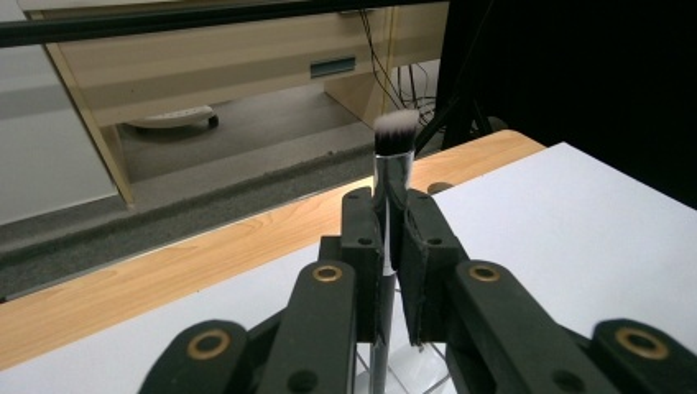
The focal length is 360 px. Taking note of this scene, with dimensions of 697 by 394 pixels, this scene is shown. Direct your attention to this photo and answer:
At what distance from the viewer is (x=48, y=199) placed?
1185 millimetres

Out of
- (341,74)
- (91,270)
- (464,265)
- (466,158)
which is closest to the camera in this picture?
(464,265)

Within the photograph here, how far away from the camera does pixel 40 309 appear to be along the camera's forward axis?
0.35 m

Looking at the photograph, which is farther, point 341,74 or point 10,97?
point 341,74

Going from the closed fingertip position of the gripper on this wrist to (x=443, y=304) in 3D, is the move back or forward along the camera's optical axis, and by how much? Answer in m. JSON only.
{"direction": "back", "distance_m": 0.032}

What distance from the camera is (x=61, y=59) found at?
100.6 centimetres

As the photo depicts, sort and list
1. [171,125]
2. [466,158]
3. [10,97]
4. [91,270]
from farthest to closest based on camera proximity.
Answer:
[171,125] → [91,270] → [10,97] → [466,158]

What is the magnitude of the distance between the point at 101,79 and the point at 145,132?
72.6 centimetres

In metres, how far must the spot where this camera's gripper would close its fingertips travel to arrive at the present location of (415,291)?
0.03

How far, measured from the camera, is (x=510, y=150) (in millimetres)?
615

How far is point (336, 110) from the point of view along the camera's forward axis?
2.00m

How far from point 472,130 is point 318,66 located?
0.75 metres

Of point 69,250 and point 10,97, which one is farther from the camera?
point 69,250

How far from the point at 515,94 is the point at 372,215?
5.003 ft

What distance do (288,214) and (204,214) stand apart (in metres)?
0.98

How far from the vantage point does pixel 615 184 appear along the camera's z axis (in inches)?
20.13

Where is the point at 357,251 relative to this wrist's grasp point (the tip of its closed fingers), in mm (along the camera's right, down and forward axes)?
(-8, 5, -34)

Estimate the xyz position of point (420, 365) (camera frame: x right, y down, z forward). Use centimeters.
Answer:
(6.0, 14.3, 30.2)

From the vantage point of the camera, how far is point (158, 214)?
52.08 inches

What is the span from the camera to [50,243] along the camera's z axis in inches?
47.13

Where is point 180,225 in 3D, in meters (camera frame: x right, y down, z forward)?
(-0.611, 0.105, 1.284)

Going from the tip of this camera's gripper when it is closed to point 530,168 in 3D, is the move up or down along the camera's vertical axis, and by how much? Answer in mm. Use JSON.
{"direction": "up", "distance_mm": 51}

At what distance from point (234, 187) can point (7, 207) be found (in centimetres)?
70.5

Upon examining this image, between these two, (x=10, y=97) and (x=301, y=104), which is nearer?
(x=10, y=97)

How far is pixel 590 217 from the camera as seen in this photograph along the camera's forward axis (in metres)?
0.46

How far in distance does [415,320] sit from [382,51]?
1.67 meters

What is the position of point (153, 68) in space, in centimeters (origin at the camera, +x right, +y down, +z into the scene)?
(-63.3, -41.8, 114.9)
